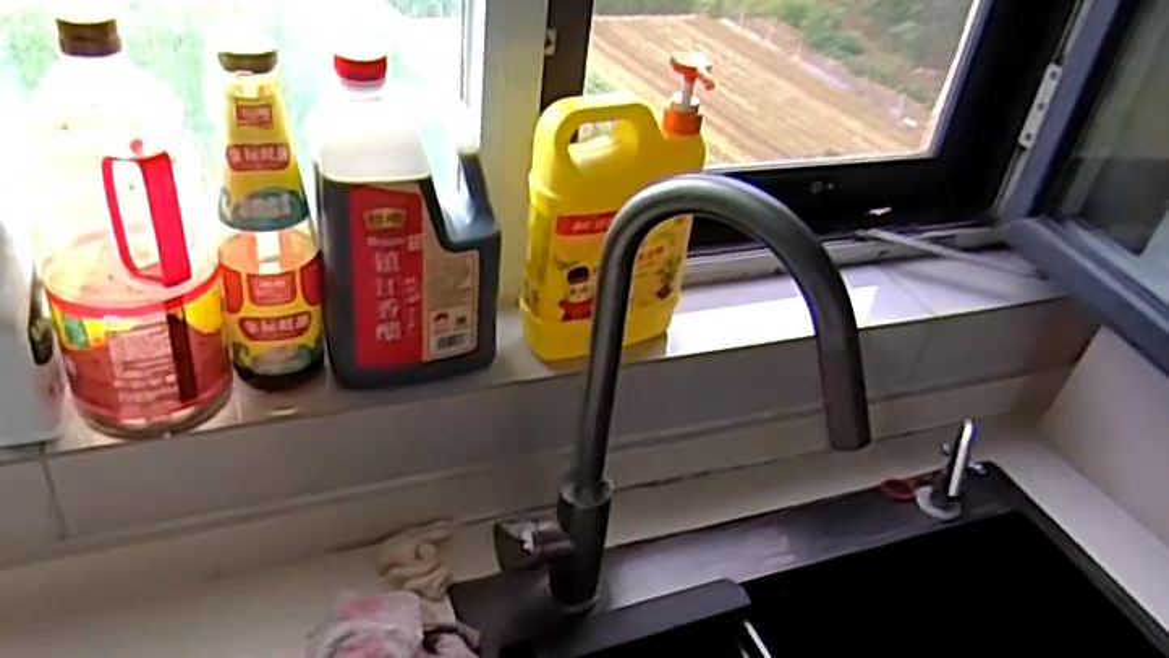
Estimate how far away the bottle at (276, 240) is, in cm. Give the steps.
Opposite edges: (251, 52), (276, 387)
True size ≈ 26.4 cm
Apparent size = sqrt((276 - 251)^2 + (387 - 52)^2) = 336 px
Focal length ≈ 920 px
Depth = focal length * true size / apparent size = 920 * 26.4 / 336 = 72.3 cm
